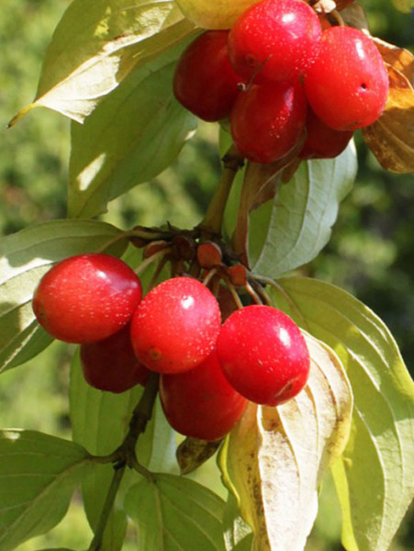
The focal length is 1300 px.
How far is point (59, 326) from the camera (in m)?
0.204
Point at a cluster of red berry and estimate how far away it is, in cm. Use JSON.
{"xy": [173, 342], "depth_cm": 20.0}
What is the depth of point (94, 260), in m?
0.210
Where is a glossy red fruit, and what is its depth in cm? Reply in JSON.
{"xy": [86, 297], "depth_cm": 20.5}
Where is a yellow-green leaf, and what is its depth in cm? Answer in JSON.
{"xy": [289, 455], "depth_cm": 20.7}
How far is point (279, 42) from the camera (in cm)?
20.1
